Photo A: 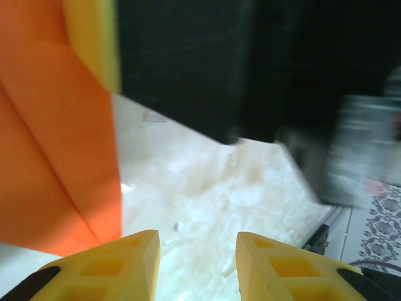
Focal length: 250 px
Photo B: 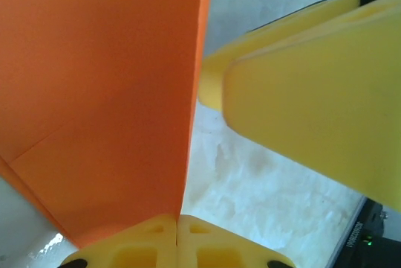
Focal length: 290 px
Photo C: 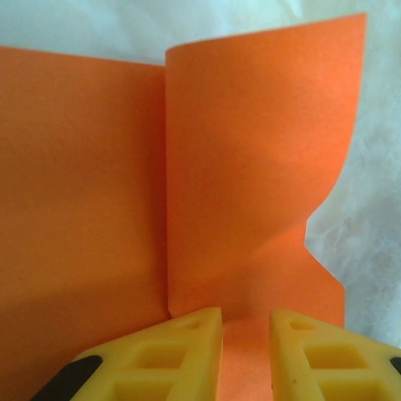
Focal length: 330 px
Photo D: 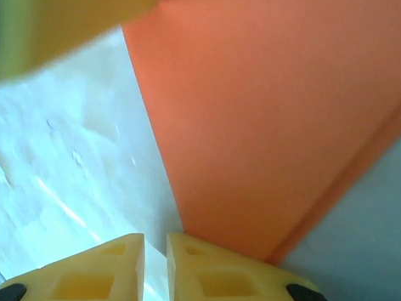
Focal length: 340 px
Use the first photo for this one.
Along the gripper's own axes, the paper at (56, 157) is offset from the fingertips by 0.05 m to the left, 0.03 m up and 0.01 m forward.
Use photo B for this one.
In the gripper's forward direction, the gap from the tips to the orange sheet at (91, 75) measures 0.03 m.
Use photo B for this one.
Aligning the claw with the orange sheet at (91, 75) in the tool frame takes 0.03 m to the left and 0.04 m up.
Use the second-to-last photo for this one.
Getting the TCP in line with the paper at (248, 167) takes 0.00 m to the right and 0.05 m up.
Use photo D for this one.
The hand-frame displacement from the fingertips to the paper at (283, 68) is 0.02 m to the right, 0.06 m up and 0.01 m back.
